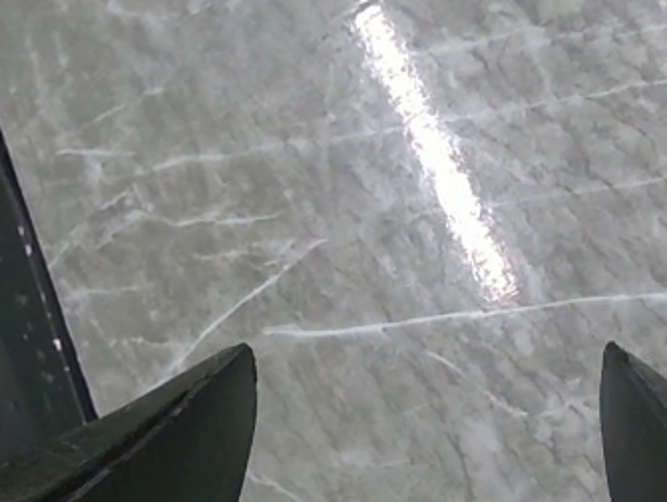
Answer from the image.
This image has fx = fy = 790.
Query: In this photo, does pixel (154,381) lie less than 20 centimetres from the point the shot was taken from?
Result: nope
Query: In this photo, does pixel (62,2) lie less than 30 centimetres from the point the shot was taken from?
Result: nope
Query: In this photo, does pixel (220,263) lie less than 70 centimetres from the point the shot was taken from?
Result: yep
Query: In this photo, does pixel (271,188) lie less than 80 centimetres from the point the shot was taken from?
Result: yep
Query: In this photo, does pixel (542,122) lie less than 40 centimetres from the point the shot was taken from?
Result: yep
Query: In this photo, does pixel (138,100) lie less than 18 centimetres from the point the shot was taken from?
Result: nope
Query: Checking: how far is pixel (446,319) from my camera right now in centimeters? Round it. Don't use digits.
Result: thirty centimetres
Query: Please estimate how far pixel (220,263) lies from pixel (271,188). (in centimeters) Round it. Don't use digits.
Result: four centimetres
